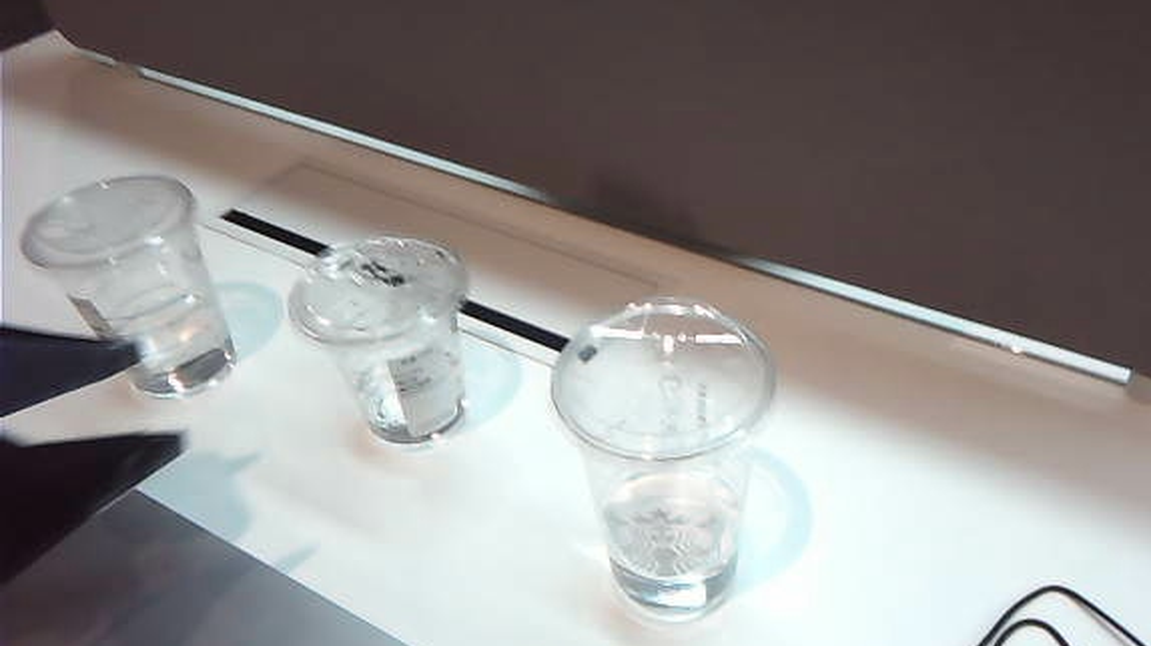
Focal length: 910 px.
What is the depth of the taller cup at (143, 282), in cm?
52.5
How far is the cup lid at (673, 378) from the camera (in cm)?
38.6
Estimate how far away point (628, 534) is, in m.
0.411
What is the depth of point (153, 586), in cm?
46.8
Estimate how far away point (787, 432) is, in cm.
55.2
